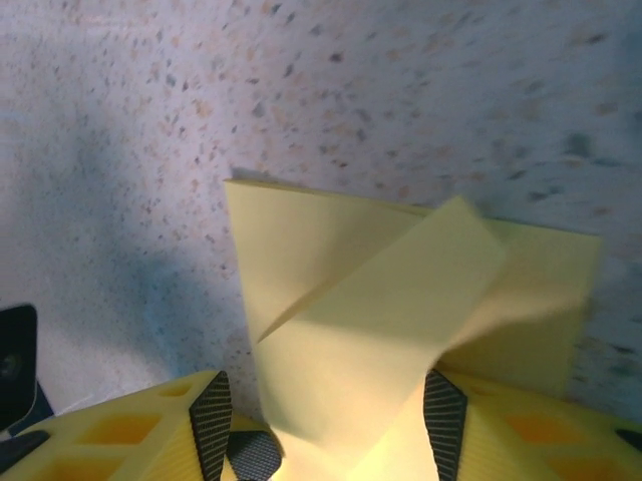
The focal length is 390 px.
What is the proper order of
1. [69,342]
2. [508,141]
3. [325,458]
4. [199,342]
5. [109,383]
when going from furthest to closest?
1. [69,342]
2. [109,383]
3. [199,342]
4. [325,458]
5. [508,141]

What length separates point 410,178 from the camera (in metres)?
0.080

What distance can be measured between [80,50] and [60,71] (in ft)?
0.088

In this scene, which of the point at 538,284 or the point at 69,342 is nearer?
the point at 538,284

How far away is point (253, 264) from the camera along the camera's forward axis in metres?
0.124

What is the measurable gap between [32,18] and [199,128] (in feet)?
0.398

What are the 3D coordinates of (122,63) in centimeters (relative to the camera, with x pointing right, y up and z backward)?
(-7.0, 6.3, -13.5)

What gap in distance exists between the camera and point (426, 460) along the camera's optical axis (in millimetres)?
103

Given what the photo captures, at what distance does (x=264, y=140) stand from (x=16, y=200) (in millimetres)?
299

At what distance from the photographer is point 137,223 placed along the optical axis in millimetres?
171

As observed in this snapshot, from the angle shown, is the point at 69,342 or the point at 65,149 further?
the point at 69,342

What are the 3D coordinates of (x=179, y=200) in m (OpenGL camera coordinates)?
(-0.052, 0.016, -0.141)

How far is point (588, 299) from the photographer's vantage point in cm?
6.6

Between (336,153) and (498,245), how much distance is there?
4.0 cm

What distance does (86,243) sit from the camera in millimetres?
225

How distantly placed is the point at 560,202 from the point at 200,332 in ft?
0.472

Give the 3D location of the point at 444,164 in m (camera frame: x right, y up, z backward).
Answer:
(0.023, 0.015, -0.074)

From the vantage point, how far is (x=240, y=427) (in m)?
0.155

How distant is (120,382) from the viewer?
10.90 inches

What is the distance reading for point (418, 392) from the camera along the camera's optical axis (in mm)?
96

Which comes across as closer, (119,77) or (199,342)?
(119,77)

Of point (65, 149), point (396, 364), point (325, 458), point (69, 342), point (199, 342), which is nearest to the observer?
point (396, 364)
